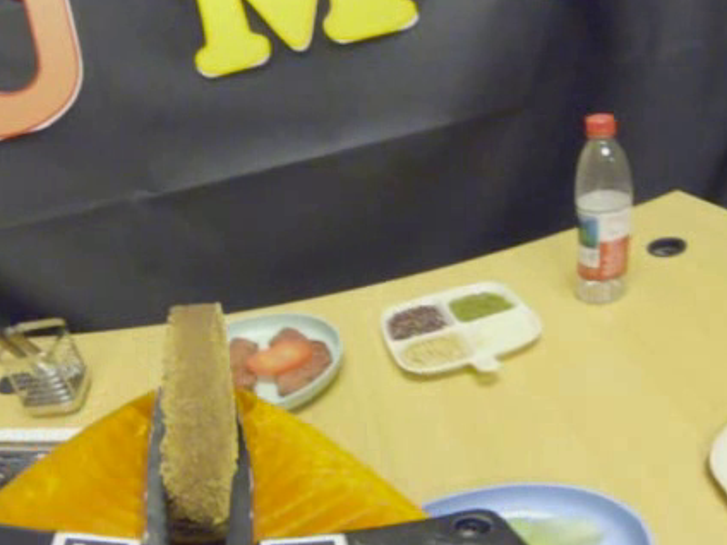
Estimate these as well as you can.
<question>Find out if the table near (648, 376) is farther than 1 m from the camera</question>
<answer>no</answer>
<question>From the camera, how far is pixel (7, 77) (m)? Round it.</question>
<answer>~0.68 m</answer>
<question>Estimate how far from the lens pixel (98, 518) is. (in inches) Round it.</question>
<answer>~3 in</answer>
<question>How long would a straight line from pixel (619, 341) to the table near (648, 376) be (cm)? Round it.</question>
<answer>~8 cm</answer>
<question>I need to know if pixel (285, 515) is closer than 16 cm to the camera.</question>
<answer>yes</answer>
